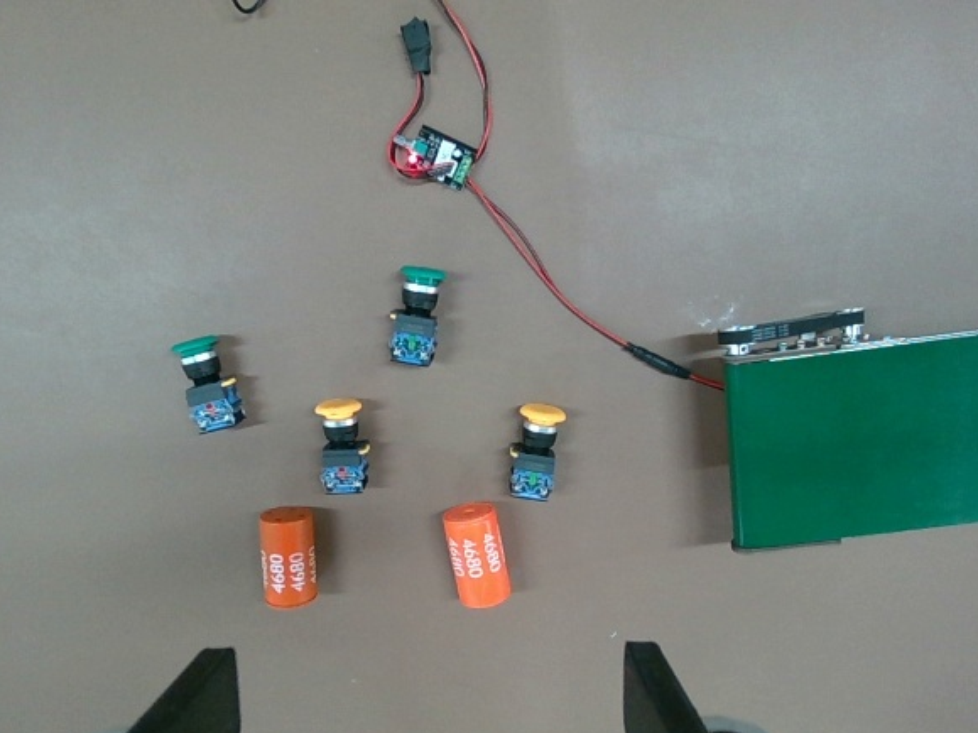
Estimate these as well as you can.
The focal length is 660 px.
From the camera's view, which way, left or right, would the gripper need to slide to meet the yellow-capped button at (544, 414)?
right
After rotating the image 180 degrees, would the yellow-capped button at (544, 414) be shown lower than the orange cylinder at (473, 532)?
yes
